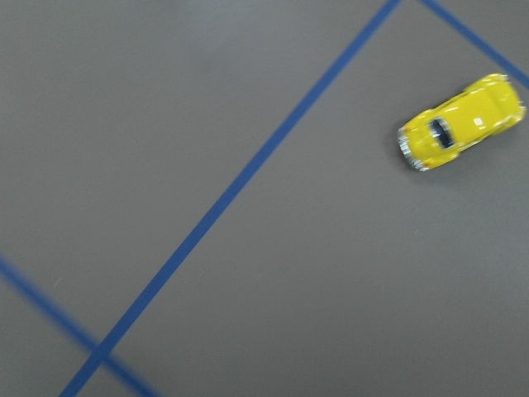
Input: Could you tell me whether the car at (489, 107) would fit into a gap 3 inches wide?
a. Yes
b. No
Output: a
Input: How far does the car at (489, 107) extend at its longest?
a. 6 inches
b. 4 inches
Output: b
